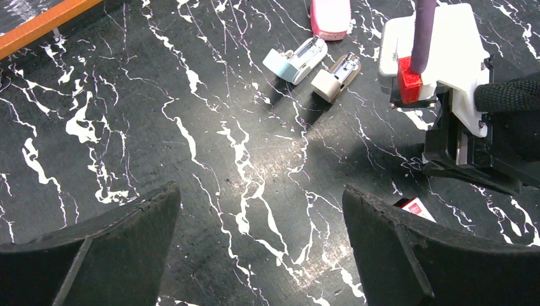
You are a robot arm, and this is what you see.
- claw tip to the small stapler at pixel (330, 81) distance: 13 cm
